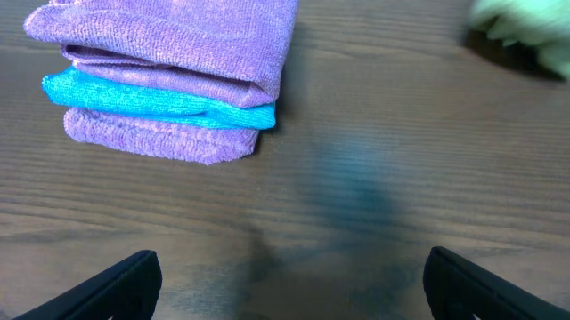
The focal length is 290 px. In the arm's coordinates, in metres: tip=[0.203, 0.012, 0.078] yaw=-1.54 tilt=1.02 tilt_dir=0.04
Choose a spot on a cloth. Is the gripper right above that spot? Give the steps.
Cloth: at (80, 90)
Going straight down, the gripper lands at: (286, 298)
Offset right in the image ≈ -0.138 m
Offset up in the image ≈ 0.118 m
Image right, in the arm's axes = (cos(yaw), sin(yaw)) = (cos(-1.54), sin(-1.54)) = (0.031, -1.000)
Image up, in the arm's axes = (-sin(yaw), cos(yaw)) = (1.000, 0.031)
Move = offset right × image right + offset up × image up = -0.138 × (0.031, -1.000) + 0.118 × (1.000, 0.031) = (0.114, 0.142) m
Goal = tip + move = (0.203, 0.012) + (0.114, 0.142) = (0.317, 0.154) m
Length of the move = √(0.114² + 0.142²) = 0.182 m
Lined up (within 0.02 m)? 0.182 ≥ 0.02, so no
